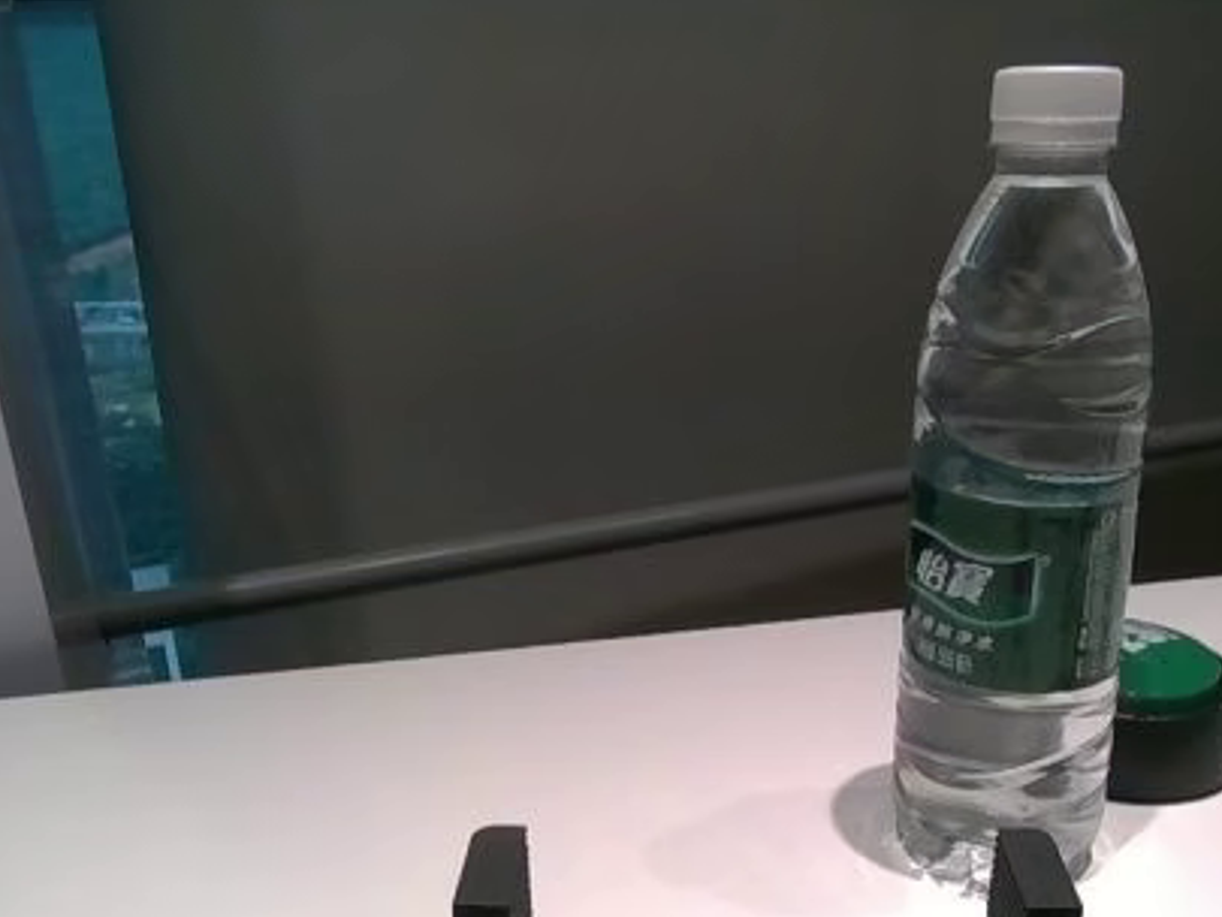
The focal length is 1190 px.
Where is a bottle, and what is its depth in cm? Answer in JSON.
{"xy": [1033, 375], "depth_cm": 28.0}
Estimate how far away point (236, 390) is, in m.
0.86
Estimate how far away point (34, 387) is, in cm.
57.1
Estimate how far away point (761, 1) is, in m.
0.88
